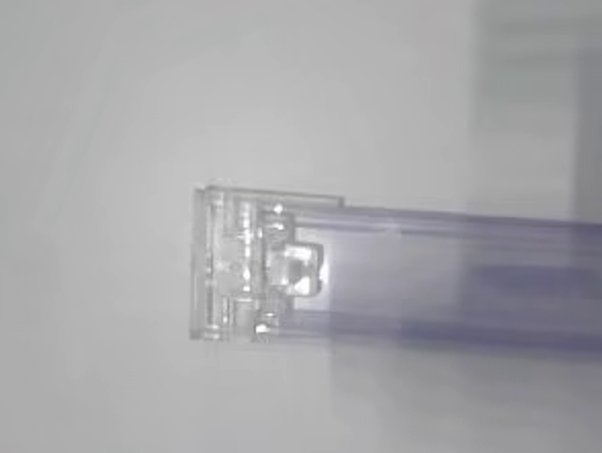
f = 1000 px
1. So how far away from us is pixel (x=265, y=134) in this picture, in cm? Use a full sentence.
Looking through the camera, pixel (x=265, y=134) is about 25.8cm away.
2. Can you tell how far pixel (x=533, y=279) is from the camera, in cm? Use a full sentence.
The estimated depth of pixel (x=533, y=279) from the camera is 25.2cm.
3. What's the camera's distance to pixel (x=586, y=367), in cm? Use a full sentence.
In this image, the depth of pixel (x=586, y=367) is roughly 25.2cm.
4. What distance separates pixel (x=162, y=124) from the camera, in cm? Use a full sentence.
Pixel (x=162, y=124) lies at roughly 26.2cm from the camera.
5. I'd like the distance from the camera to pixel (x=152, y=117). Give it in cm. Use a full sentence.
The camera's distance to pixel (x=152, y=117) comes out to 26.2cm.
